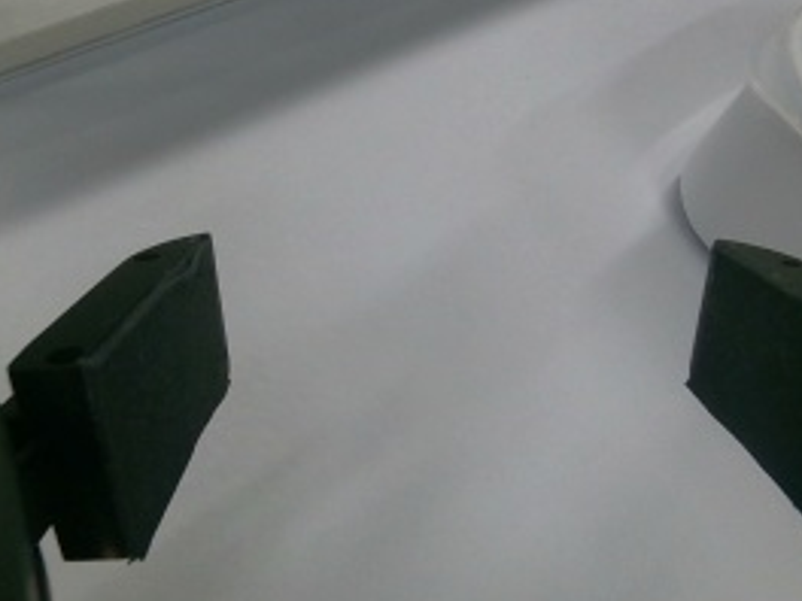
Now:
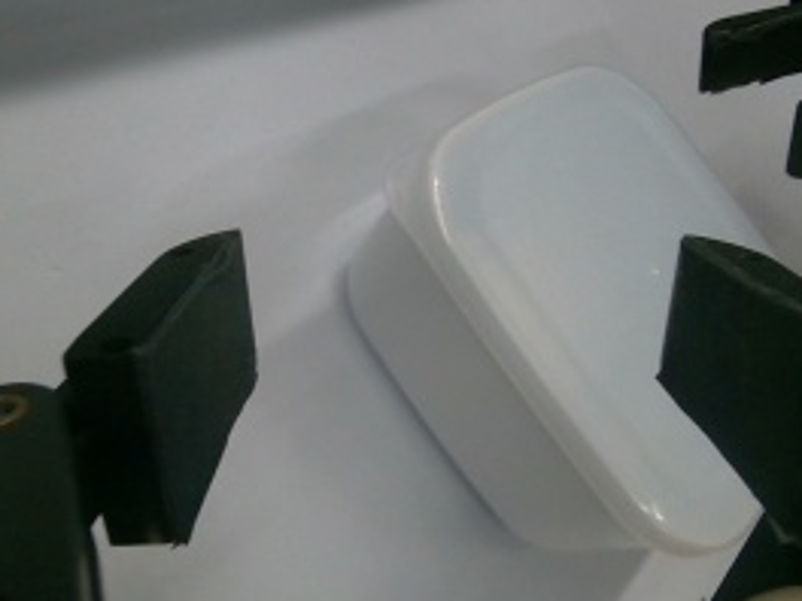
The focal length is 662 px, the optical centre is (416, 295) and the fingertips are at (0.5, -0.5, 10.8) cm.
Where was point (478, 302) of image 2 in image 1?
out of view
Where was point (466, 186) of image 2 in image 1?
out of view
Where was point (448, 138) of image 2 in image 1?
out of view
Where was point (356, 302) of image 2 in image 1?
[691, 209]
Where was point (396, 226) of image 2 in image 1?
[755, 112]
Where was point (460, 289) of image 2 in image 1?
out of view
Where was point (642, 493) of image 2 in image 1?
out of view
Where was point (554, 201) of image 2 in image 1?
out of view
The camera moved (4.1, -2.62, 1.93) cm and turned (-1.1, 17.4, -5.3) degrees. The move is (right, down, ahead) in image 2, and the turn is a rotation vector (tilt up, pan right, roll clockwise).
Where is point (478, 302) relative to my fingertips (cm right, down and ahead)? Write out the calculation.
Same point in image 1: out of view, so can't triangulate
Estimated depth ≈ 15.1 cm
Right of the camera = (x − centre x) × depth ÷ focal length = (478 − 416) × 15.1 ÷ 662 = 1.4 cm
Down from the camera = (y − centre y) × depth ÷ focal length = (302 − 295) × 15.1 ÷ 662 = 0.2 cm
From the fingertips = (right, down, depth) − fingertips = (1.4, 0.2, 15.1) − (0.5, -0.5, 10.8) = (0.9, 0.7, 4.3) cm
Between the fingers? no
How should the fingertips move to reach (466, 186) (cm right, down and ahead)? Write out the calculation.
Same point in image 1: out of view, so can't triangulate
Estimated depth ≈ 15.8 cm
Right of the camera = (x − centre x) × depth ÷ focal length = (466 − 416) × 15.8 ÷ 662 = 1.2 cm
Down from the camera = (y − centre y) × depth ÷ focal length = (186 − 295) × 15.8 ÷ 662 = -2.6 cm
From the fingertips = (right, down, depth) − fingertips = (1.2, -2.6, 15.8) − (0.5, -0.5, 10.8) = (0.7, -2.1, 5.0) cm
Between the fingers? no
